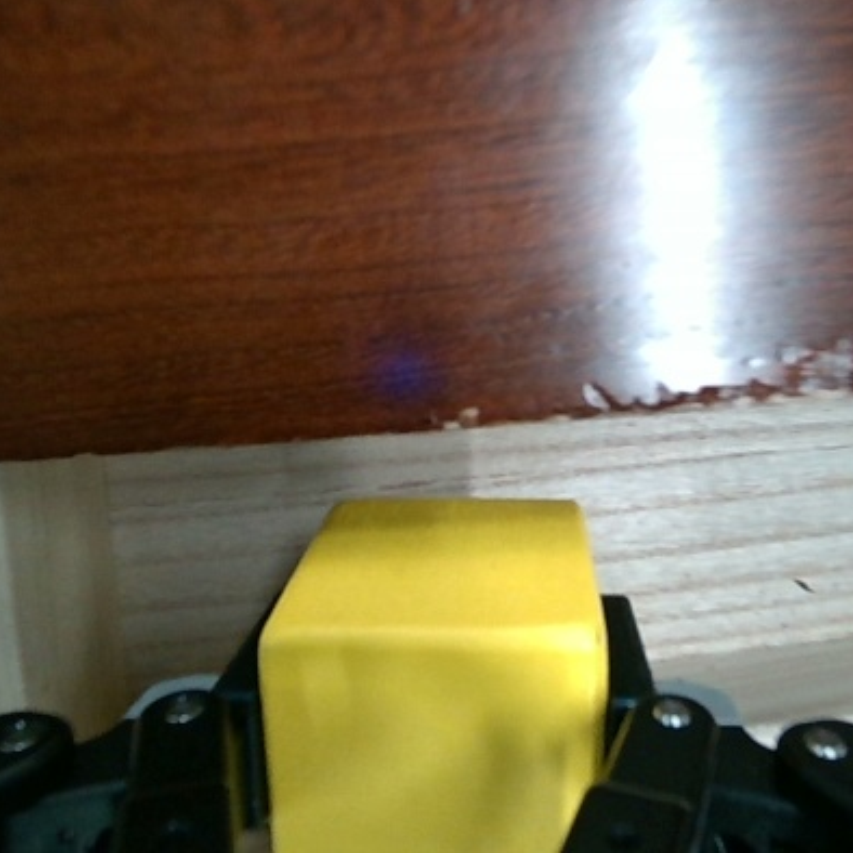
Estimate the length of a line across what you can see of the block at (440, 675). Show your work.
Physical size ≈ 4.9 cm
Edges: (258, 675), (607, 675)
Size in the image = 607 - 258 = 349 px
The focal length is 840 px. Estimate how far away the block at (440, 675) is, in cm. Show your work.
Depth = focal length × physical size / size in the image = 840 × 4.9 / 349 = 11.8 cm
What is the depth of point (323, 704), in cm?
11.8
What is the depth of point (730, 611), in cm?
23.3
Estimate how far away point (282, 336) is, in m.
0.14
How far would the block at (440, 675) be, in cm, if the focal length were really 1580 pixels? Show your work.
Depth = focal length × physical size / size in the image = 1580 × 4.9 / 349 = 22.2 cm
